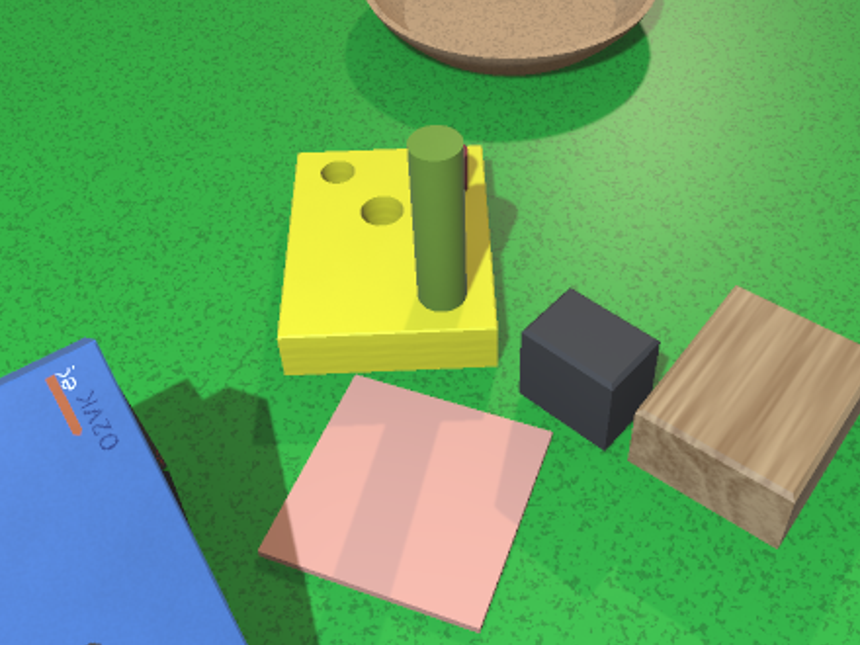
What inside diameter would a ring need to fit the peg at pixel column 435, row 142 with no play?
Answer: 0.014 m
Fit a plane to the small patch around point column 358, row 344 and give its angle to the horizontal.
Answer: 89°
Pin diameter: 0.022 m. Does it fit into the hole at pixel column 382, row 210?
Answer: nope
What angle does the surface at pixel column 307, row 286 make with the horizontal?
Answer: 0°
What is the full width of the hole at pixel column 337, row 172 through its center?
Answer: 0.011 m
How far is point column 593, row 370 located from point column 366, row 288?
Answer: 0.070 m
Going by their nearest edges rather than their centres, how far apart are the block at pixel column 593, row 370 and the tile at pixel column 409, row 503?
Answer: 0.005 m
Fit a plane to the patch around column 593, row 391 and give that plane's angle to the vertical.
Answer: 1°
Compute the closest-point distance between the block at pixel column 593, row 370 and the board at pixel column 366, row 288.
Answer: 0.011 m
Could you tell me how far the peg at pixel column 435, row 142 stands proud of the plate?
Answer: 0.053 m
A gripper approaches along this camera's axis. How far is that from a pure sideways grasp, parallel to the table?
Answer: 49°
